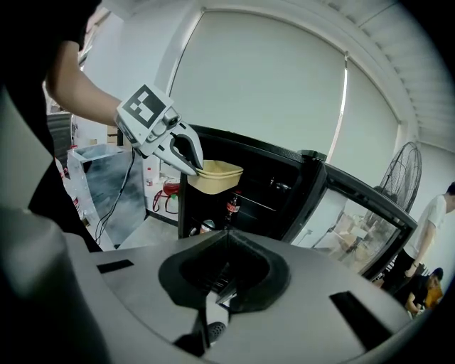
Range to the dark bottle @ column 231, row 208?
Roughly 48 centimeters
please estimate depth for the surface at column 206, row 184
Roughly 24 centimeters
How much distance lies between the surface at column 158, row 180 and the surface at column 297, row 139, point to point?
Roughly 156 centimeters
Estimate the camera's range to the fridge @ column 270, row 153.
Roughly 25 centimeters
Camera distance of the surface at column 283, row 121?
Roughly 87 centimeters
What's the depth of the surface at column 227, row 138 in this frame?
Roughly 28 centimeters
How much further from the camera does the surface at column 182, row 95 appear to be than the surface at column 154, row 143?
Roughly 69 centimeters
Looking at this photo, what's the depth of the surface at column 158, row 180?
Roughly 111 centimeters
